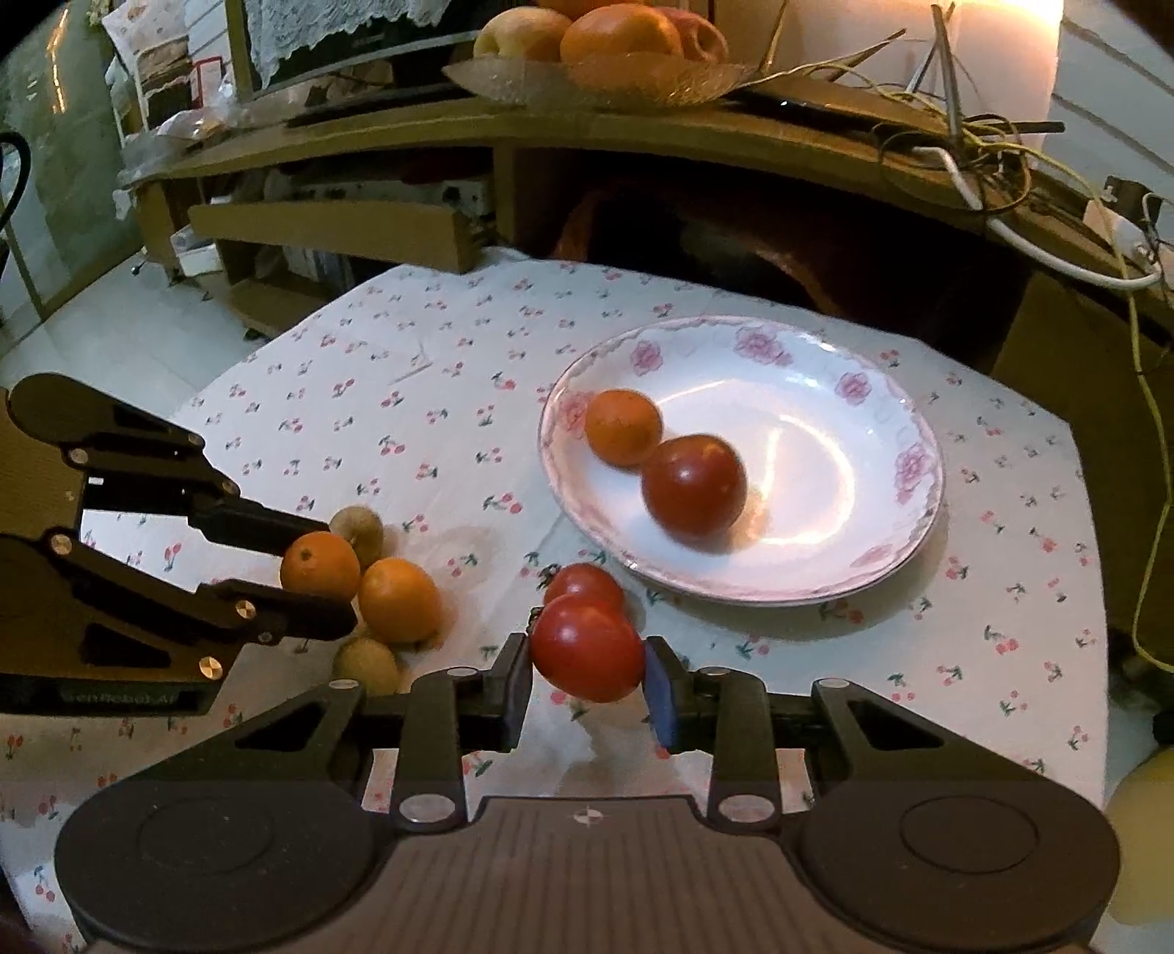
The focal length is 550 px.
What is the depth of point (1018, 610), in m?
0.19
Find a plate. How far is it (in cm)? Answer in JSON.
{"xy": [837, 452], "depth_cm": 24.7}
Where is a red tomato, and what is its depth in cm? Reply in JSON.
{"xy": [585, 647], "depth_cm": 13.3}
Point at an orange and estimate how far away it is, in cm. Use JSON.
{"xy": [397, 594], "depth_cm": 18.8}
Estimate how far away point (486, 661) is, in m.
0.20
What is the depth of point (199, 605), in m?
0.12
